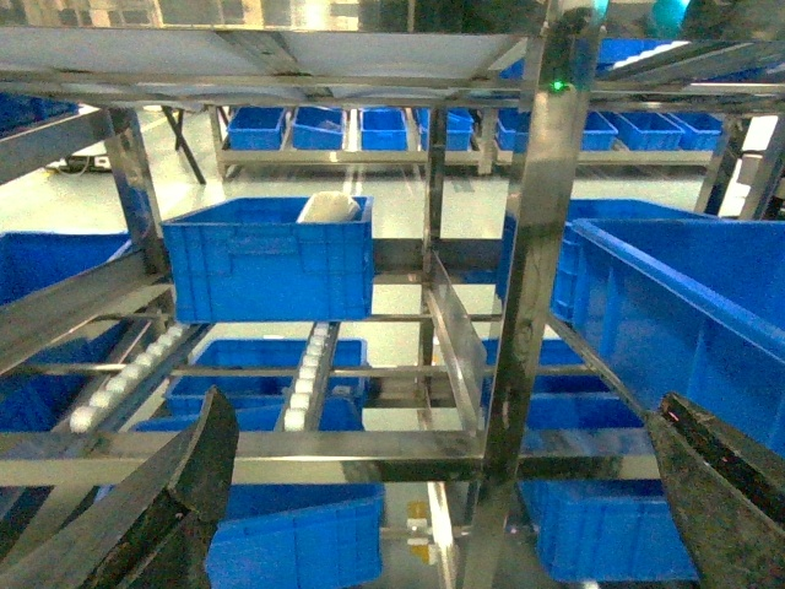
Input: How far left/right must the TCP travel to sit in line with the large blue bin seen at (x=680, y=297)?
(a) 24.8cm to the right
(b) 24.8cm to the left
Output: a
Input: From where this photo was taken, how far away is the large blue bin seen at (x=680, y=297)?
(a) 79.2cm
(b) 46.1cm
Output: b
